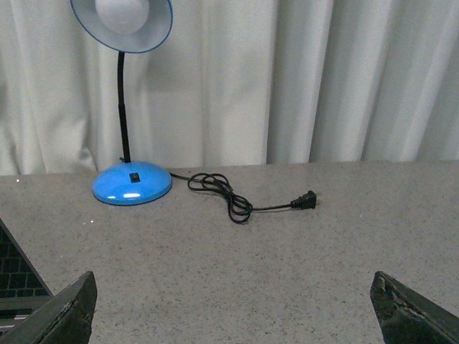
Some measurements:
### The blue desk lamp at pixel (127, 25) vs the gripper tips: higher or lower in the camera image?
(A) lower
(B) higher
(B)

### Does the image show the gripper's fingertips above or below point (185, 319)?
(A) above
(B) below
(A)

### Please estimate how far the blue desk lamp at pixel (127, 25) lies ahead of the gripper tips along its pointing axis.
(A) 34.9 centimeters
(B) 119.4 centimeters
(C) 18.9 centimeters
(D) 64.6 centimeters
(A)

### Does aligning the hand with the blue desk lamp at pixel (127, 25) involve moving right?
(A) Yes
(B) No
(B)

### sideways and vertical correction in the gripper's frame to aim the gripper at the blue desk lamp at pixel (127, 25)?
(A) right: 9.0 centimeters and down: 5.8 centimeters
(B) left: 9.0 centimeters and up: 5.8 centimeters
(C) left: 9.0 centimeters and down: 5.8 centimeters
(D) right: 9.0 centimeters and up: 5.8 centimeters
(B)

